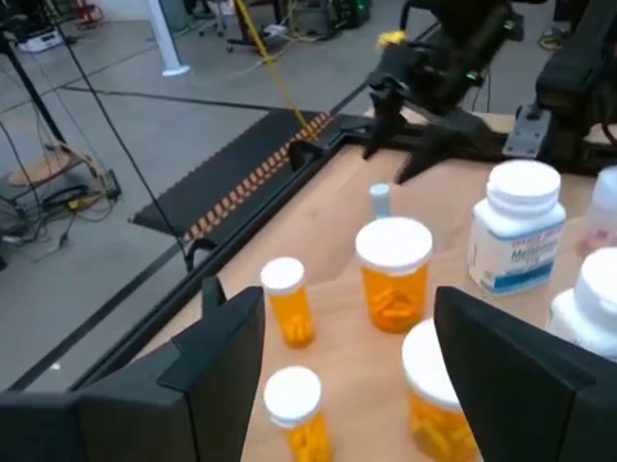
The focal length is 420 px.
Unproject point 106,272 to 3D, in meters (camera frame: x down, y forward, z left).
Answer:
(0.201, 2.001, 0.977)

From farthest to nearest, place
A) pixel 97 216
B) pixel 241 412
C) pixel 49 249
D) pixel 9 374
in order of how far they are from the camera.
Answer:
pixel 97 216 > pixel 49 249 > pixel 9 374 > pixel 241 412

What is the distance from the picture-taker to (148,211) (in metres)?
2.378

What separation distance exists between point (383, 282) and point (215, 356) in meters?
0.189

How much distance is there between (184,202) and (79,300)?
0.771 m

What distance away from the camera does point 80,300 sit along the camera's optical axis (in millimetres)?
1870

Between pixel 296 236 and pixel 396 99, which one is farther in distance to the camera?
pixel 296 236

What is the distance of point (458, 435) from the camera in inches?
7.48

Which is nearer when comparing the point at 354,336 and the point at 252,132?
the point at 354,336

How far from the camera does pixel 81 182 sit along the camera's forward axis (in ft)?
8.997

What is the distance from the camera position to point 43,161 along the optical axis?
272.2cm

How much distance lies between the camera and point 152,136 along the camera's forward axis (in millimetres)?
3251

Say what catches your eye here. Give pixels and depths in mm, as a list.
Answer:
- orange bottles (392,272): 237 mm

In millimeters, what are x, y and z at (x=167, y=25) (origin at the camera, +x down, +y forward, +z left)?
(-2139, 4305, 1460)

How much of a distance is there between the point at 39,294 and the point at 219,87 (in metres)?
2.581

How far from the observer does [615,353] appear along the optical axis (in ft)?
0.595

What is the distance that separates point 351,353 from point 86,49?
6569mm

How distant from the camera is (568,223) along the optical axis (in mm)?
340
